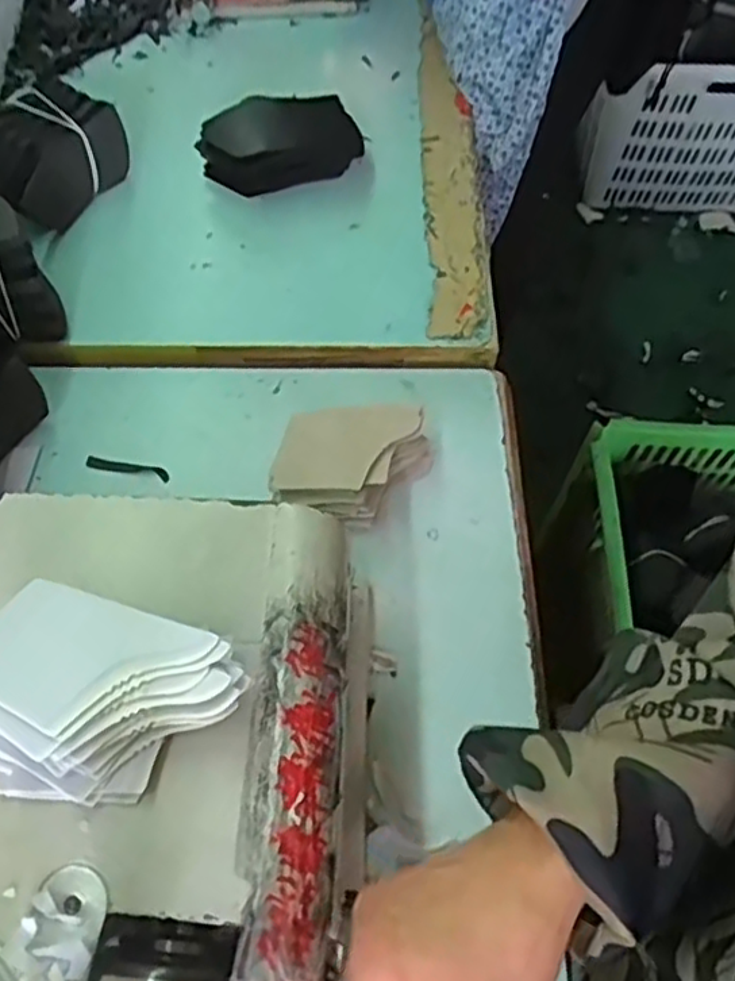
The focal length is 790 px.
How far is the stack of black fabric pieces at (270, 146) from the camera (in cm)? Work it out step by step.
Edges: (204, 174), (363, 137)
True size: about 16.9 cm
Size in pixels = sqrt((363 - 204)^2 + (174 - 137)^2) = 163 px
Distance = focal length * true size / size in pixels = 790 * 16.9 / 163 = 81.9 cm
